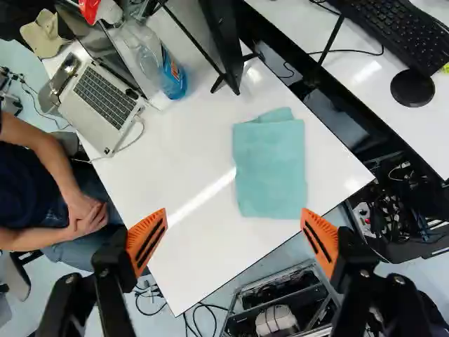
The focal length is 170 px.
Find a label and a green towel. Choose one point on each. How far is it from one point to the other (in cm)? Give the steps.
Label: at (170, 64), depth ≈ 41.7 cm
Green towel: at (270, 169), depth ≈ 40.3 cm
Gap in the image plane ≈ 35.9 cm
Depth gap = 41.7 - 40.3 = 1.4 cm
Straight-line distance = √(gap in the image plane² + depth gap²) = √(35.9² + 1.4²) = 35.9 cm
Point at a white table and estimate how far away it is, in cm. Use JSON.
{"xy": [186, 150], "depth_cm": 48.2}
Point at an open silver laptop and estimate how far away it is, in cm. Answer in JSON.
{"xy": [106, 102], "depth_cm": 54.9}
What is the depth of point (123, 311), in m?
0.085
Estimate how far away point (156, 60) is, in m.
0.385
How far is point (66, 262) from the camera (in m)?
0.729
